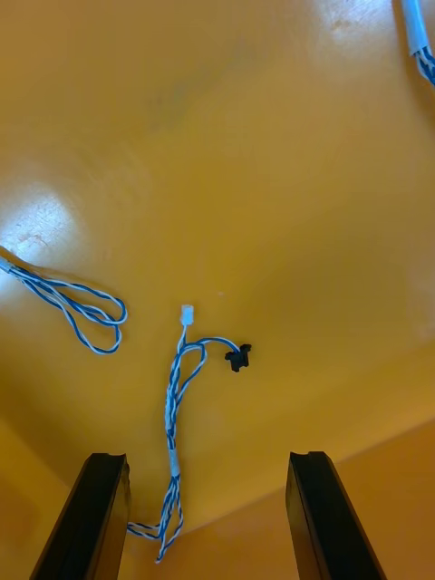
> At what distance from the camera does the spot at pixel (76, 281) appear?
Roughly 16.0cm.
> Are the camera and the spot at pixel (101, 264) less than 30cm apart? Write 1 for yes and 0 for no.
1
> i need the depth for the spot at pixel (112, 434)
Roughly 19.0cm.
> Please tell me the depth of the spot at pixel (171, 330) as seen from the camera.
Roughly 17.0cm.
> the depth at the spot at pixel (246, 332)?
Roughly 17.1cm.
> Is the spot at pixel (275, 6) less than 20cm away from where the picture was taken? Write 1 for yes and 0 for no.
1
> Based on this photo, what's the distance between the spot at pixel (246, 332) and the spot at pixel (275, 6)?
Roughly 13.0cm.
